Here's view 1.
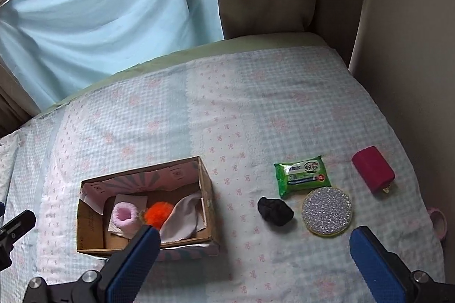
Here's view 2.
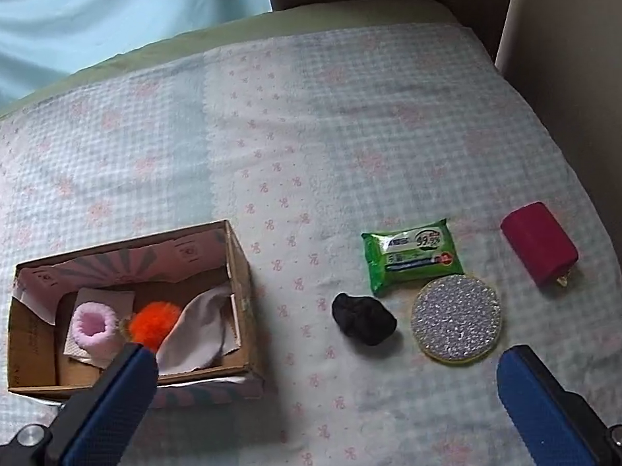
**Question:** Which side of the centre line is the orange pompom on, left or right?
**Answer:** left

